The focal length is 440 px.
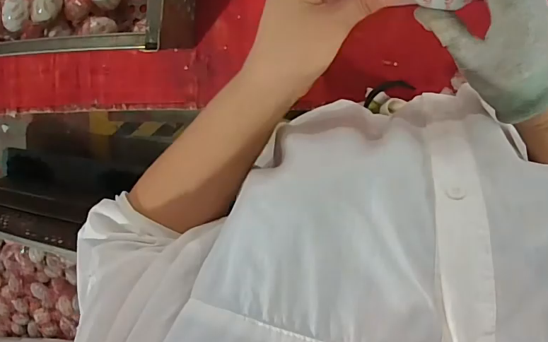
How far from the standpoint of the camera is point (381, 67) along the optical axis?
22.09 inches

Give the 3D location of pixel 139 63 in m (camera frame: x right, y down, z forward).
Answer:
(-0.200, -0.153, 0.607)

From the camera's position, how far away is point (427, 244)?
8.24 inches

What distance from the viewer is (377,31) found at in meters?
0.554

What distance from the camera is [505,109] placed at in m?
0.272

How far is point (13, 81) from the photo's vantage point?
0.644m

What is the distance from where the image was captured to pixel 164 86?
2.002 feet

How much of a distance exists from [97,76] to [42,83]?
0.111 metres

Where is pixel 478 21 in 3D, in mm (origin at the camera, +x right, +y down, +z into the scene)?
(137, -104, 263)

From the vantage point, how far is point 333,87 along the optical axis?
21.91 inches

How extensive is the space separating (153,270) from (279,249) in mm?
110

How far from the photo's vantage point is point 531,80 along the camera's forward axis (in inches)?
9.88

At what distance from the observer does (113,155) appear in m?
1.430

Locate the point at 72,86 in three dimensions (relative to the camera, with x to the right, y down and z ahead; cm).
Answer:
(-32.5, -12.9, 63.5)

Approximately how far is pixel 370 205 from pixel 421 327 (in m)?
0.065
